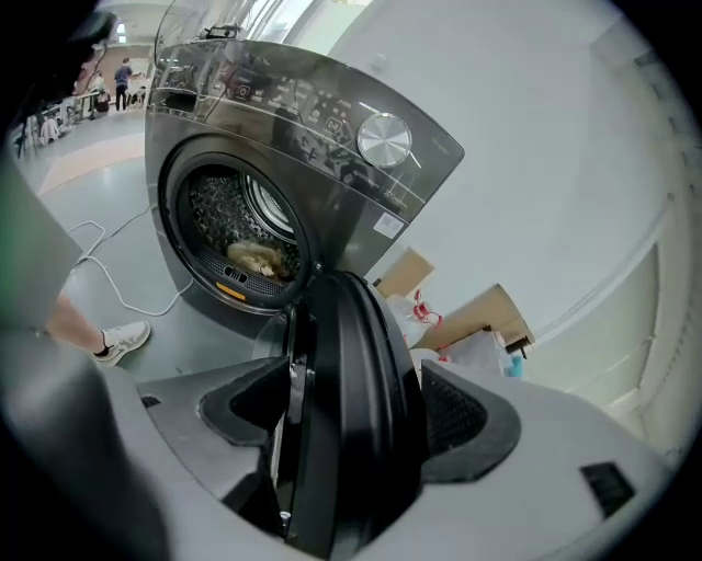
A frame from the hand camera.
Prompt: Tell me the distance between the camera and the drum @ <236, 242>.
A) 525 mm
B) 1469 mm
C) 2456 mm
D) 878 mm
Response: A

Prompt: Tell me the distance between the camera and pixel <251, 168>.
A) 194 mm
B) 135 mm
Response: A

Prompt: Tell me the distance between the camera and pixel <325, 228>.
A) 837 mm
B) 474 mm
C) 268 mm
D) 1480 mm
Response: C

